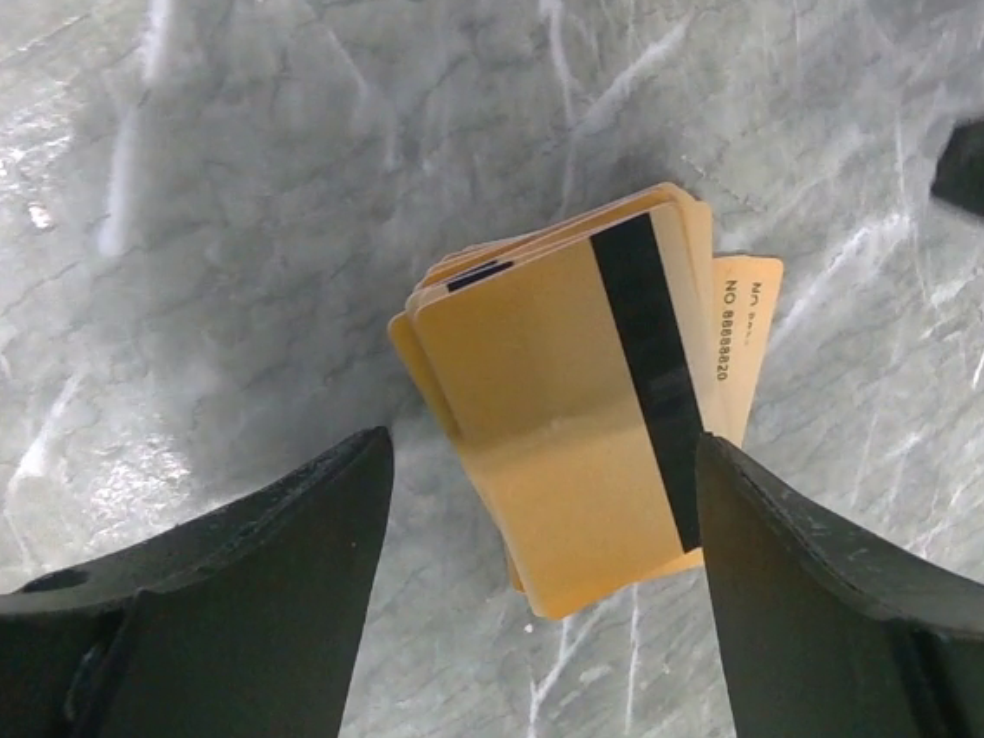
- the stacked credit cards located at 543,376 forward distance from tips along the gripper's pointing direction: 0.01 m
